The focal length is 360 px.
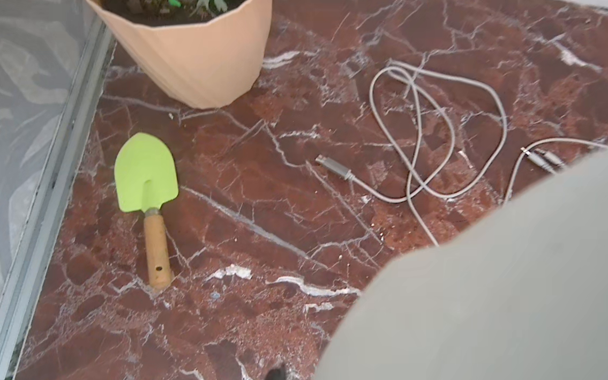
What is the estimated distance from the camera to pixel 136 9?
38.7 cm

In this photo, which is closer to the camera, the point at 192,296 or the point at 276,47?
the point at 192,296

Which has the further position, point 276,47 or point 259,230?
point 276,47

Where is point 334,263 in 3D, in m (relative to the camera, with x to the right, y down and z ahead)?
(0.038, 0.086, 0.453)

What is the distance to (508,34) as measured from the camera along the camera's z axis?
1.841ft

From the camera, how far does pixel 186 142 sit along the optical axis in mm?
478

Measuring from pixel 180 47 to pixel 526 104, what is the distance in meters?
0.48

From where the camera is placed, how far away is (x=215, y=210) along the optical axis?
459mm

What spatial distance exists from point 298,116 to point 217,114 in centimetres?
11.1

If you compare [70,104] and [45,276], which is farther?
[70,104]

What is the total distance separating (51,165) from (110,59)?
0.16 metres

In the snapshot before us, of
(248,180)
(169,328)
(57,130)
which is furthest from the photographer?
(57,130)

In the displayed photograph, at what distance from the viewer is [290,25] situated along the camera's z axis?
0.54 meters

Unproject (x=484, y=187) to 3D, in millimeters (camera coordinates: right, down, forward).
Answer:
(247, -3, 493)

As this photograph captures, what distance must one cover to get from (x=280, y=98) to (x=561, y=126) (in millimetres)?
410

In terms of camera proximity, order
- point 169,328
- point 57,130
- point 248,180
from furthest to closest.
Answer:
point 57,130 > point 248,180 > point 169,328

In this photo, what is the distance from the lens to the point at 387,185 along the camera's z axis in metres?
0.48

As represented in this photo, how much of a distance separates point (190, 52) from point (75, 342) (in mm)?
328

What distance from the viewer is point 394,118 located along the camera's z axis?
0.51m

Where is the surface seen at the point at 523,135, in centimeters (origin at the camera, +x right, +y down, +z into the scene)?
(31.5, -7.4, 51.8)

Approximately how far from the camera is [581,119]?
20.93 inches

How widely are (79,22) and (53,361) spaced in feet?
1.43

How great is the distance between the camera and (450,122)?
1.689ft
